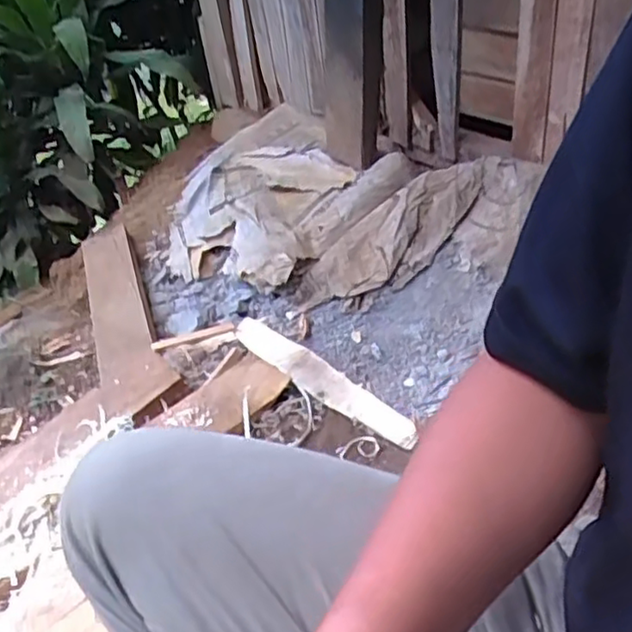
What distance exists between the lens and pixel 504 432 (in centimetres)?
33.7

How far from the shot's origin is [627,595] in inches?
11.78

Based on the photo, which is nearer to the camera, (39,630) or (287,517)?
(287,517)

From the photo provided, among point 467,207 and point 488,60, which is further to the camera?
point 488,60

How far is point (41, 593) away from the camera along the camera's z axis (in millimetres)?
874

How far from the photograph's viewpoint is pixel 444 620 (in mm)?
304

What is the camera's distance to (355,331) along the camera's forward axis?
1185mm

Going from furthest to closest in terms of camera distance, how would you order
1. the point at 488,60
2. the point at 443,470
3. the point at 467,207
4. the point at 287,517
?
1. the point at 488,60
2. the point at 467,207
3. the point at 287,517
4. the point at 443,470

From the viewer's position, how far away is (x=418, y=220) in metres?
1.177

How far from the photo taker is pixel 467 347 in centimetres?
109.2

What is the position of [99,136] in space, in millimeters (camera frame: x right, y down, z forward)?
(-783, -649, 2436)

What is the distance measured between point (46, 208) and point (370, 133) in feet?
4.747

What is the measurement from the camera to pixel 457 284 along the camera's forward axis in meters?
1.136

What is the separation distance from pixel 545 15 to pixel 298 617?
1096mm

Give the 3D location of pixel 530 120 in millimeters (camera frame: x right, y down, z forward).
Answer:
(414, -378, 1299)

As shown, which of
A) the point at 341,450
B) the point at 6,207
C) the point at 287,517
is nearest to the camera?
the point at 287,517

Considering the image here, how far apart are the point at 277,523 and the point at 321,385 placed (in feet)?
2.232

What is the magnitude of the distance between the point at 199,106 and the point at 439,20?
1.648 meters

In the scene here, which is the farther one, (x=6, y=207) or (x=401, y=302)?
(x=6, y=207)

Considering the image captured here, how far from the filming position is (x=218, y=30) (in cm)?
159.5

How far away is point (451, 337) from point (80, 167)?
5.287 feet

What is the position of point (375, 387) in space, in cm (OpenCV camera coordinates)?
(9.7, 11.7, 109.5)

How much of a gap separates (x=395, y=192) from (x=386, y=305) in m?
0.217
